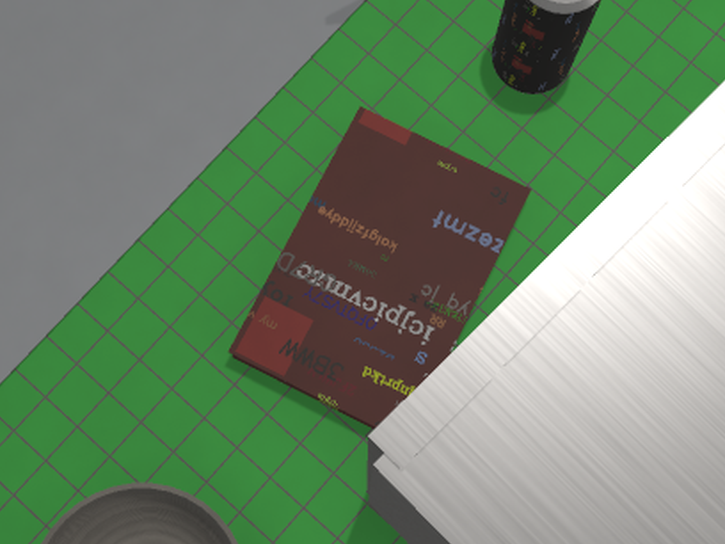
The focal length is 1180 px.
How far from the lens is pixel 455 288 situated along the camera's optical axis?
722 millimetres

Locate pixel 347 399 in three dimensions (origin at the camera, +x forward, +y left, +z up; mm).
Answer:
(708, 9, -76)

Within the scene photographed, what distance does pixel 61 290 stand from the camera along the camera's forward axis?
1.63 m

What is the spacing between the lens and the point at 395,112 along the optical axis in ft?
2.53

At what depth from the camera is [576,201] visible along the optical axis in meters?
0.76

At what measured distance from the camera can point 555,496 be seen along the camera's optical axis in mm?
253

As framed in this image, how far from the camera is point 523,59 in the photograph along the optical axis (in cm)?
72.0

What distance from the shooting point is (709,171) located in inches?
10.55

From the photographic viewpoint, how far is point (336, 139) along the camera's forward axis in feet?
2.52

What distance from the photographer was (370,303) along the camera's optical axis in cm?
72.0
